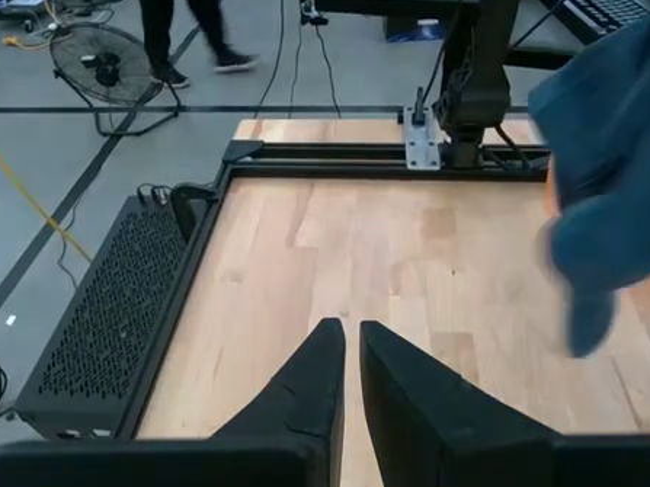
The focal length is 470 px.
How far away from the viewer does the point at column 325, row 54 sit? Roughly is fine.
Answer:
312 centimeters, roughly.
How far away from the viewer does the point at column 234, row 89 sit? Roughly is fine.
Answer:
281 centimeters, roughly.
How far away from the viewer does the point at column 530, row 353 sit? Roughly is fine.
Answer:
52 centimeters, roughly.
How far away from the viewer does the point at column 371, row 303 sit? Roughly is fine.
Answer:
58 centimeters, roughly.
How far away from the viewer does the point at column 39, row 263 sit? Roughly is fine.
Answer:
181 centimeters, roughly.
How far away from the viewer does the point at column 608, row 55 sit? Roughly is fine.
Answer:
28 centimeters, roughly.
